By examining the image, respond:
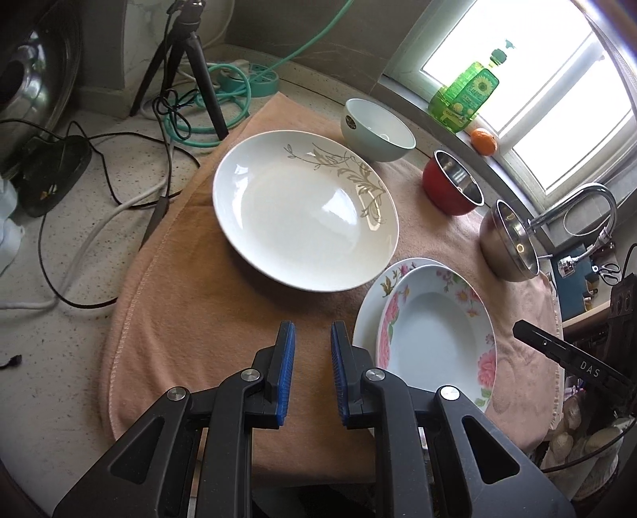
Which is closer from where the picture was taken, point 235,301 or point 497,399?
point 235,301

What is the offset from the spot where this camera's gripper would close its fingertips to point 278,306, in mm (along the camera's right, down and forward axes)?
(-28, -2, 59)

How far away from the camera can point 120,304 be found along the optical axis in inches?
5.41

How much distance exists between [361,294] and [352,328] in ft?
0.11

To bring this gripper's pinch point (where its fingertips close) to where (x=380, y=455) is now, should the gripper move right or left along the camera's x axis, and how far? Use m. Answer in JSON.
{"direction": "right", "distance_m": 0.017}

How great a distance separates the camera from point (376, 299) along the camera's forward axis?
195mm

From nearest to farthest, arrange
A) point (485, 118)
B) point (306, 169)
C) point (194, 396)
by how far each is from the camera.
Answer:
1. point (194, 396)
2. point (306, 169)
3. point (485, 118)

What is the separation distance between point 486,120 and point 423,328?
635 millimetres

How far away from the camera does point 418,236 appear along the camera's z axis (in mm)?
283

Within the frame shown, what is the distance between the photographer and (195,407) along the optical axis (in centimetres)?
6.3

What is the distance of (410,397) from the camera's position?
0.06m

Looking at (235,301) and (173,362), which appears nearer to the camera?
(173,362)

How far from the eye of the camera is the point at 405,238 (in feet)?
0.89

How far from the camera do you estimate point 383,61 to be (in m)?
0.34

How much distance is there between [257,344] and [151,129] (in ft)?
1.06

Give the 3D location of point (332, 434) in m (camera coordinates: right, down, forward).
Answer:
(0.015, 0.136, 0.162)

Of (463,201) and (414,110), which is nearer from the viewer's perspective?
(463,201)

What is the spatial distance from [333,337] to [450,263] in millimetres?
255

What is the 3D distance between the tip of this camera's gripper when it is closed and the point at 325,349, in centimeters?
6.9

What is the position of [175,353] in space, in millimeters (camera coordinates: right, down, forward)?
(-99, 64, 147)

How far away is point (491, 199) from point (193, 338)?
696 mm

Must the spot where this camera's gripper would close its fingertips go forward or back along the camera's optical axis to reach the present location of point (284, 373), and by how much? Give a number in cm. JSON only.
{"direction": "back", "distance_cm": 5.0}

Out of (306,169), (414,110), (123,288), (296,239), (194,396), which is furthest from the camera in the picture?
(414,110)

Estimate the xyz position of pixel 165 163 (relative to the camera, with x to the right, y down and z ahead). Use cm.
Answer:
(-18.0, -12.2, 23.8)

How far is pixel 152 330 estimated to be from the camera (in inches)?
5.70

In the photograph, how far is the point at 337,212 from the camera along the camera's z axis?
246 millimetres

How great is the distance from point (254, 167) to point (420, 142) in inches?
16.54
